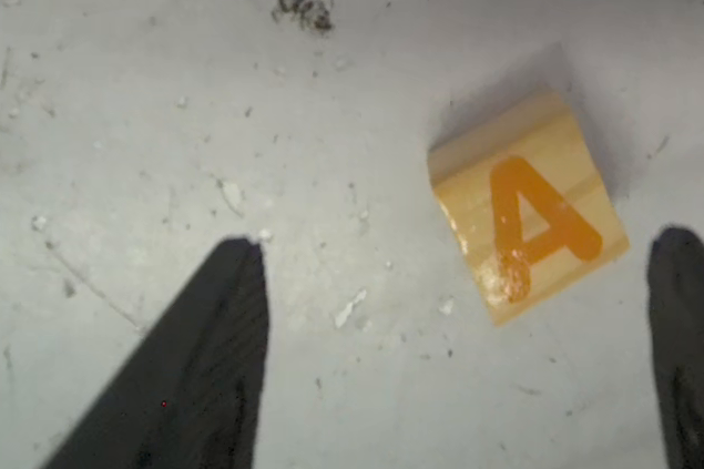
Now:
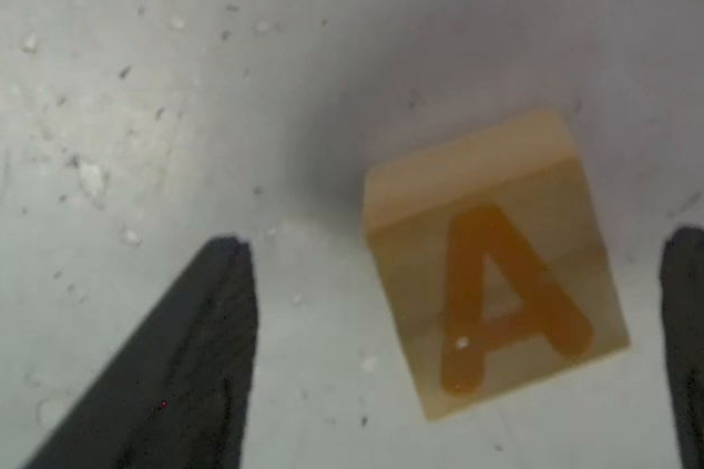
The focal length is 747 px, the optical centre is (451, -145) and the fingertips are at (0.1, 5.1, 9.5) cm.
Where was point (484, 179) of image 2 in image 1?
[510, 139]
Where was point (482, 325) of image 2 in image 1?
[524, 245]
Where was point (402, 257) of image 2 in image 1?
[461, 204]
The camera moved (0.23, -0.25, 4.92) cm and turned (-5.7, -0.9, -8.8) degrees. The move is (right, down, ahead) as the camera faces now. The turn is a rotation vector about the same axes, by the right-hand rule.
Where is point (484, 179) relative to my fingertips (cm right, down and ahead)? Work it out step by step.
Match in image 1: (510, 139)
Lens distortion: small
Without the rotation = (510, 139) rotated by (5.7, 0.9, 8.8) degrees = (482, 64)
Shift in y = 64 - 179 = -115 px
Pixels from centre = 64 - (-145) = 209 px
Depth = (focal length * move down - pixels from centre * move ahead) / shift = (747 * (-0.25) - 209 * 4.92) / (-115) = (-186.75 - 1028.28) / (-115) = -1215.03 / (-115) = 10.6 cm
Right of the camera ≈ 0.5 cm
Down from the camera ≈ 4.3 cm
Offset = (right, down, depth) - fingertips = (0.5, 4.3, 10.6) - (0.1, 5.1, 9.5) = (0.4, -0.8, 1.1) cm
Between the fingers? maybe
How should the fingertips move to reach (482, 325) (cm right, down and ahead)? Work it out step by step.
Match in image 1: (524, 245)
Lens distortion: small
Without the rotation = (524, 245) rotated by (5.7, 0.9, 8.8) degrees = (480, 162)
Shift in y = 162 - 325 = -163 px
Pixels from centre = 162 - (-145) = 307 px
Depth = (focal length * move down - pixels from centre * move ahead) / shift = (747 * (-0.25) - 307 * 4.92) / (-163) = (-186.75 - 1510.44) / (-163) = -1697.19 / (-163) = 10.4 cm
Right of the camera ≈ 0.4 cm
Down from the camera ≈ 6.1 cm
Offset = (right, down, depth) - fingertips = (0.4, 6.1, 10.4) - (0.1, 5.1, 9.5) = (0.3, 1.0, 0.9) cm
Between the fingers? maybe
